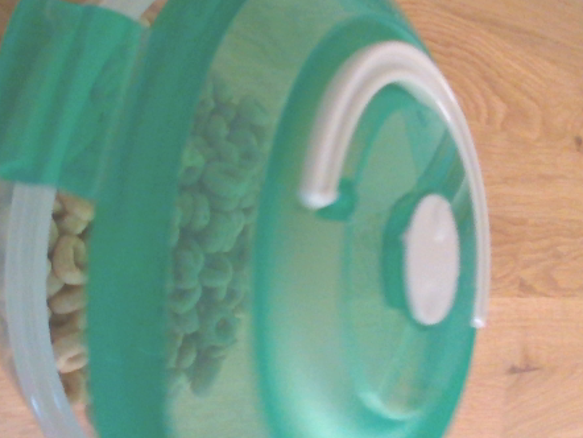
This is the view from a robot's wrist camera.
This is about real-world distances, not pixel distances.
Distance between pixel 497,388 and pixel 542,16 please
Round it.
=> Straight-line distance, pixel 497,388 to pixel 542,16: 24 cm.
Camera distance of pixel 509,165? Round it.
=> The distance from the camera to pixel 509,165 comes out to 50 cm.
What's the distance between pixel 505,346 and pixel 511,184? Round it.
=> Between pixel 505,346 and pixel 511,184, the distance is 10 cm.
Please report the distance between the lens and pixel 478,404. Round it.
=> The estimated depth of pixel 478,404 from the camera is 51 cm.
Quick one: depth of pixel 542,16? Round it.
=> The scene depth at pixel 542,16 is 52 cm.
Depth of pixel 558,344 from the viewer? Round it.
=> Pixel 558,344 has a depth from the camera of 59 cm.
